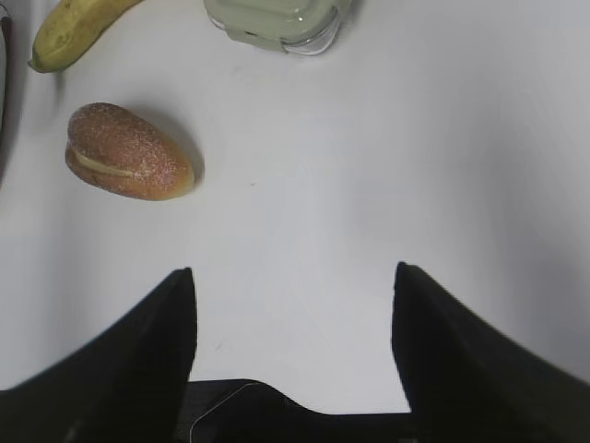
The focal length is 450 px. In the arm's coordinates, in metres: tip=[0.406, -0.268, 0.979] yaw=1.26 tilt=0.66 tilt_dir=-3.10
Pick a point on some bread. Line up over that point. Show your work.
Bread: pixel (117, 152)
Where the gripper would land: (361, 292)
Gap right in the picture: about -0.164 m
Gap up in the picture: about 0.099 m
Picture right, in the arm's axes = (cos(yaw), sin(yaw)) = (cos(1.26), sin(1.26)) = (0.306, 0.952)
Picture up, in the arm's axes = (-sin(yaw), cos(yaw)) = (-0.952, 0.306)
Move = gap right * picture right + gap up * picture up = -0.164 * (0.306, 0.952) + 0.099 * (-0.952, 0.306) = (-0.144, -0.126) m
New position = tip + move = (0.406, -0.268) + (-0.144, -0.126) = (0.262, -0.394) m
Length of the move = sqrt((-0.144)^2 + (-0.126)^2) = 0.191 m
Lined up before moving (within 0.02 m)? 0.191 >= 0.02, so no
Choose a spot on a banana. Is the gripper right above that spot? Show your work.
Banana: pixel (75, 25)
Where the gripper would land: (361, 292)
Gap right in the picture: about -0.239 m
Gap up in the picture: about 0.230 m
Picture right, in the arm's axes = (cos(yaw), sin(yaw)) = (cos(1.26), sin(1.26)) = (0.306, 0.952)
Picture up, in the arm's axes = (-sin(yaw), cos(yaw)) = (-0.952, 0.306)
Move = gap right * picture right + gap up * picture up = -0.239 * (0.306, 0.952) + 0.230 * (-0.952, 0.306) = (-0.292, -0.157) m
New position = tip + move = (0.406, -0.268) + (-0.292, -0.157) = (0.114, -0.425) m
Length of the move = sqrt((-0.292)^2 + (-0.157)^2) = 0.332 m
Lined up (within 0.02 m)? 0.332 >= 0.02, so no
